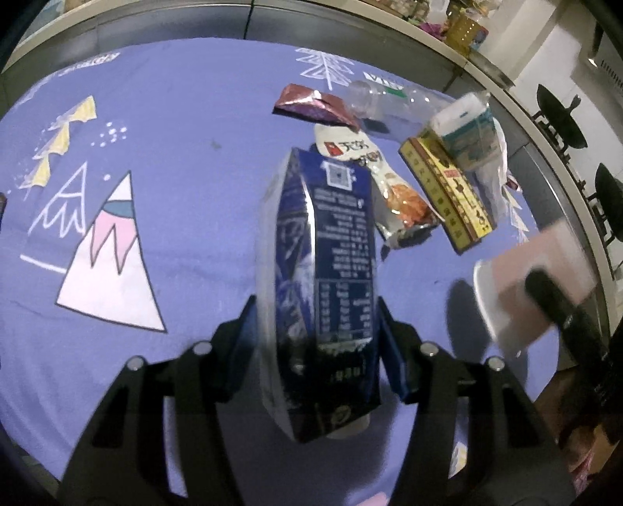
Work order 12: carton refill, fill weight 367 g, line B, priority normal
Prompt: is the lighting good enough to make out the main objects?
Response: Yes, the scene is lit well enough to see the main objects clearly.

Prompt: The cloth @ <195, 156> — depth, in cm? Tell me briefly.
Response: Roughly 15.6 centimetres from the viewpoint.

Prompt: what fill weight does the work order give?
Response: 367 g

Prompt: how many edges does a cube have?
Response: A cube has 12 edges.

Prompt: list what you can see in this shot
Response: A blue carton in a black gripper, a clear plastic bottle, some snack packets, a yellow patterned box, a pinkish cup and a printed blue-purple cloth.

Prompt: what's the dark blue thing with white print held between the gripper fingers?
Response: It's a dark blue printed carton.

